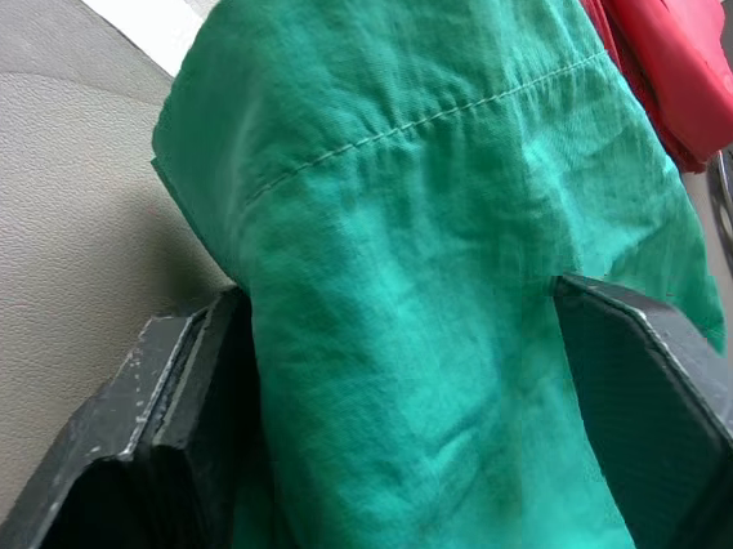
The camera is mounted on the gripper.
1. Point [311, 56] closer than 20 cm to the lens? Write 1 for yes and 0 for no.
1
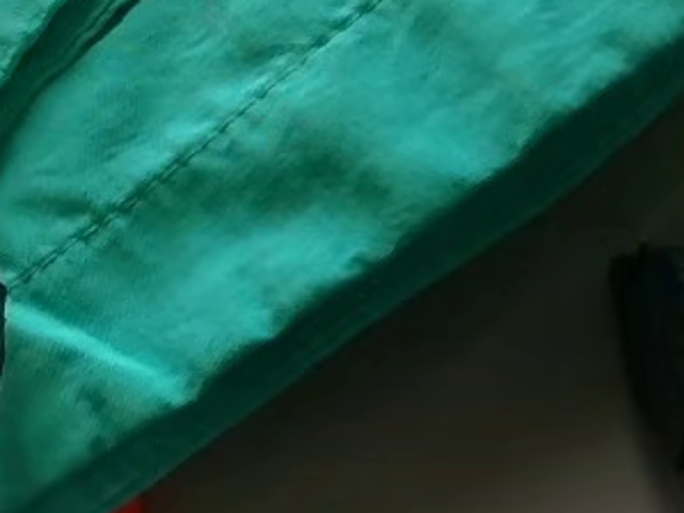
2. Point [142, 108] closer than 4 cm to the lens? Write 1 for yes and 0 for no.
0
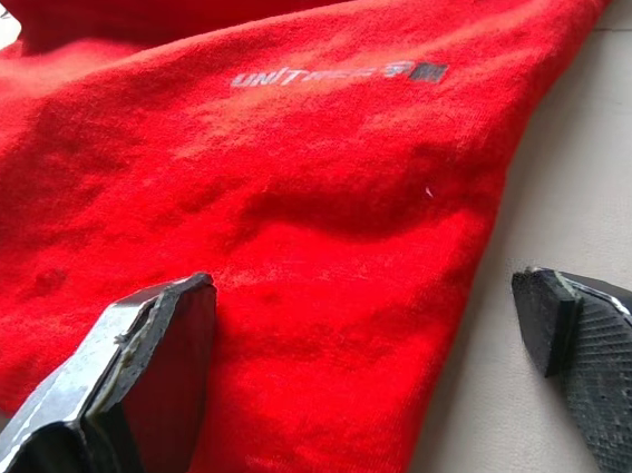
3. Point [484, 268] closer than 20 cm to the lens? Write 1 for yes and 0 for no.
1
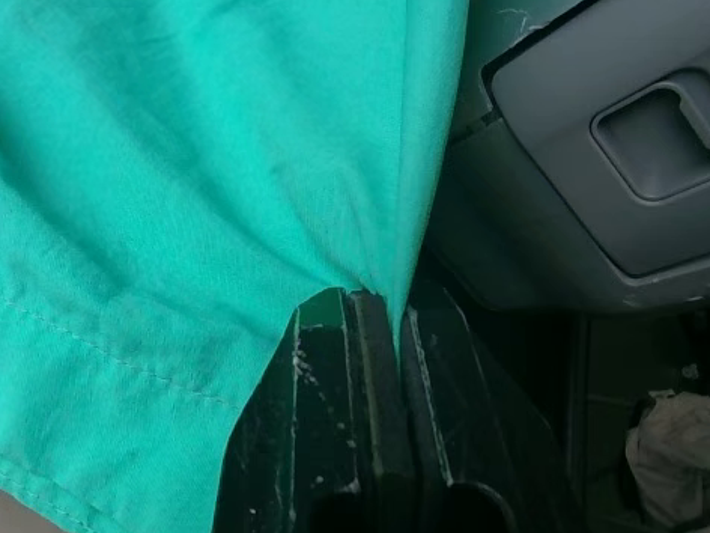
4. Point [372, 142] closer than 4.4 cm to the lens? Write 1 for yes and 0 for no.
0
